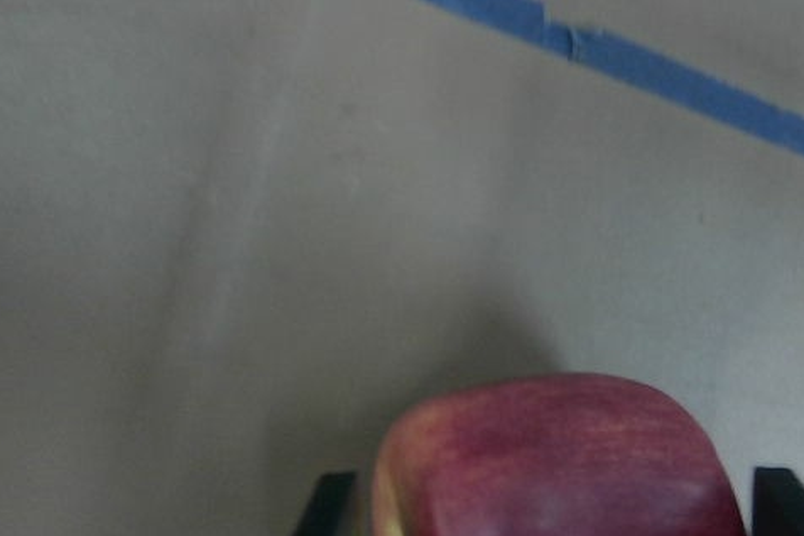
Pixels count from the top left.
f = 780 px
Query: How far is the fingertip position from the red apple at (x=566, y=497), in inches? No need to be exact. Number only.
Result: 1
